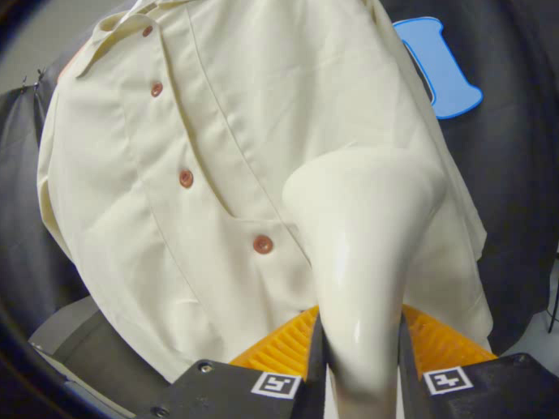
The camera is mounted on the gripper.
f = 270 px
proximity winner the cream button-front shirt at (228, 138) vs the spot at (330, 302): the spot at (330, 302)
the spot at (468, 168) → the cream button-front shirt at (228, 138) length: 21.0 in
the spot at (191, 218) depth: 8.5 in
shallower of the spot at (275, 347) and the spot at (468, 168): the spot at (275, 347)
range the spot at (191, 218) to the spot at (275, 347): 5.7 in
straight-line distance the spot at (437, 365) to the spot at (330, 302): 2.3 in
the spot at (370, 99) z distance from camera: 7.8 in
